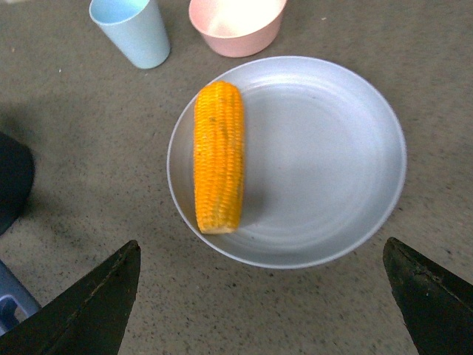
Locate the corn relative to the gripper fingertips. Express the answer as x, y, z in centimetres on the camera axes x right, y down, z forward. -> [-2.4, -7.0, 17.6]
